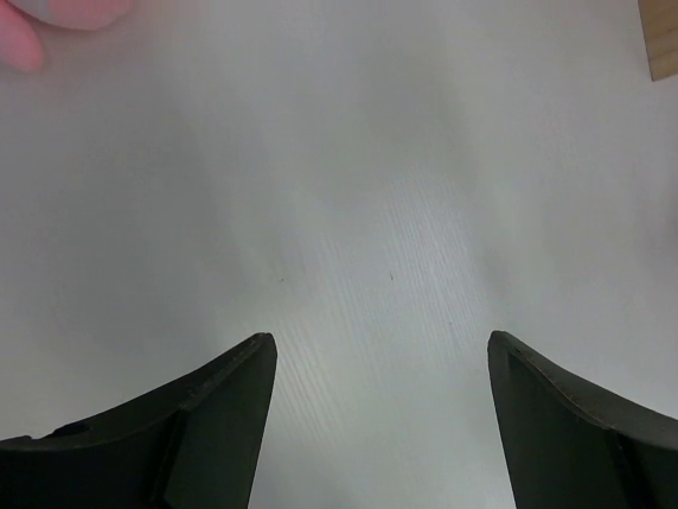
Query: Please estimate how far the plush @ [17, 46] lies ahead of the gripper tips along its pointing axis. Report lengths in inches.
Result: 7.3 inches along the approach axis.
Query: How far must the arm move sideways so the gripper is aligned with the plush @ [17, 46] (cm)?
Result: Something like 20.5 centimeters left.
